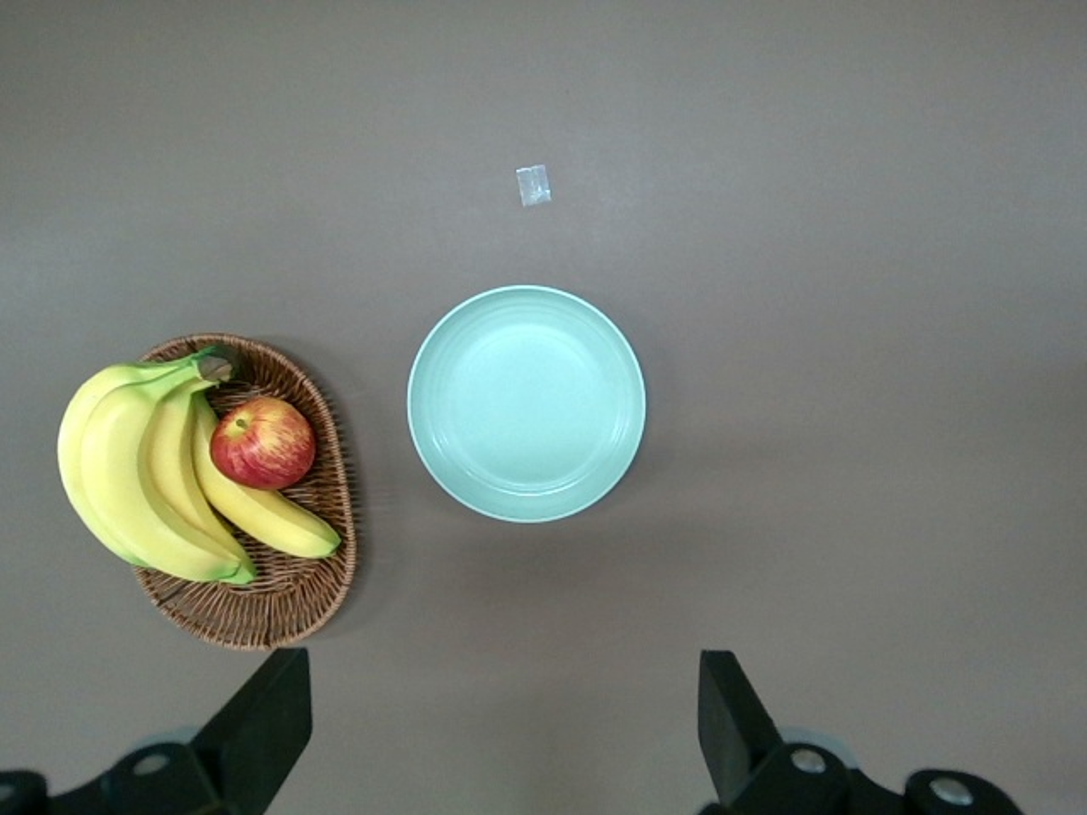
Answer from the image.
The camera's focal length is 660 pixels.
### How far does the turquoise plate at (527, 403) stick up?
It stands 0.8 in high.

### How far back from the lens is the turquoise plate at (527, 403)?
Approximately 22.2 in.

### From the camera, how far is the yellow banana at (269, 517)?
Close to 21.4 in.

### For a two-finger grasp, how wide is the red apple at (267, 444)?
Looks like 2.8 in.

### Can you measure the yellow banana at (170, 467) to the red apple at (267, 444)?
About 3.2 in.

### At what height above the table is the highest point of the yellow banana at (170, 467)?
Its top is 3.2 in up.

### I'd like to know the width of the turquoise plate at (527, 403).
Looks like 7.8 in.

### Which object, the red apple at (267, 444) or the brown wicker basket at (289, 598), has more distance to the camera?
That would be the brown wicker basket.

